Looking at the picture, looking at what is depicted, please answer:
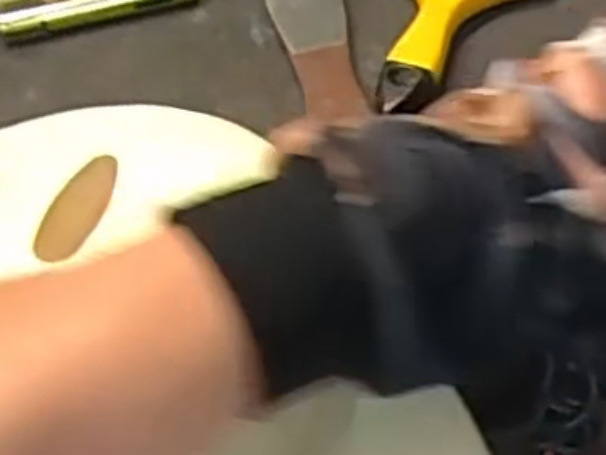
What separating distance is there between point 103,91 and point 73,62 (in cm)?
3.2

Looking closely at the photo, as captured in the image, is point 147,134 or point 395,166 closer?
point 395,166

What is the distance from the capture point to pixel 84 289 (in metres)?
0.276

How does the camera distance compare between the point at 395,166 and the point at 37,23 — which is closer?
the point at 395,166

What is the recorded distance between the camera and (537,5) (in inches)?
20.85

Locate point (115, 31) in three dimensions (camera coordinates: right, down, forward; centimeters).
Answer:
(-10.3, -10.8, 55.5)

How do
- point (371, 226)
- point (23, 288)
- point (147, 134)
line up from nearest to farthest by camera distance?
point (371, 226) < point (23, 288) < point (147, 134)

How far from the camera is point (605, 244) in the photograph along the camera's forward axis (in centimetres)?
29.4

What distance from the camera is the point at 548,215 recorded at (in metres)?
0.291

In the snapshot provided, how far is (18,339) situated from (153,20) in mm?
328

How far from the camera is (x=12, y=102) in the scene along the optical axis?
521 mm

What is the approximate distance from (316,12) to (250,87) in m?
0.061

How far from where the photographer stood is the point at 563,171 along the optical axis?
0.288 meters

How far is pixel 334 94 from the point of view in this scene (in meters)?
0.482

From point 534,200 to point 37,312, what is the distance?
0.464 ft

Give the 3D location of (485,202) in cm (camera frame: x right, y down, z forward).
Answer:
(5.2, -0.7, 28.4)

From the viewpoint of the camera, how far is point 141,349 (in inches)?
9.93

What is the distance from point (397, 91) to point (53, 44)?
20.3 centimetres

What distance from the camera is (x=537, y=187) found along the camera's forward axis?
0.288 metres

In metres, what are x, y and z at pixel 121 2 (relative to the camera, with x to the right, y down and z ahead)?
(-0.100, -0.124, 0.556)

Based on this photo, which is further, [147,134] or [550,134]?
[147,134]

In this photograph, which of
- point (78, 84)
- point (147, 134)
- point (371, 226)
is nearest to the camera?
point (371, 226)

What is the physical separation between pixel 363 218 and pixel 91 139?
0.657 feet
